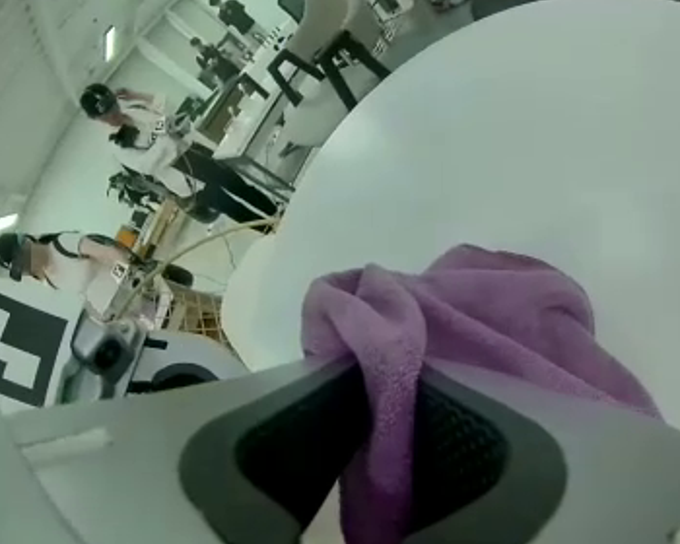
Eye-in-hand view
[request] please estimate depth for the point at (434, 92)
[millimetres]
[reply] It's about 240 millimetres away.
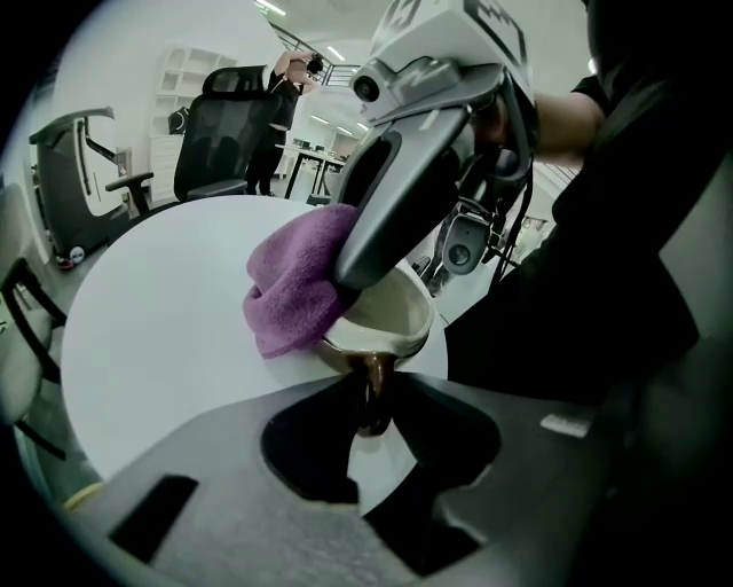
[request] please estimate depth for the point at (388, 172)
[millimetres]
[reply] It's about 67 millimetres away.
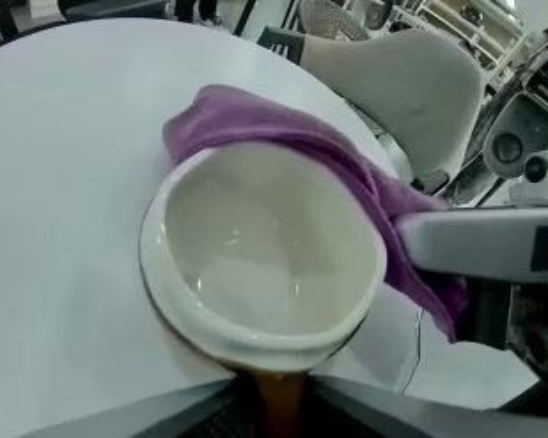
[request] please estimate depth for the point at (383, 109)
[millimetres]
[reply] It's about 627 millimetres away.
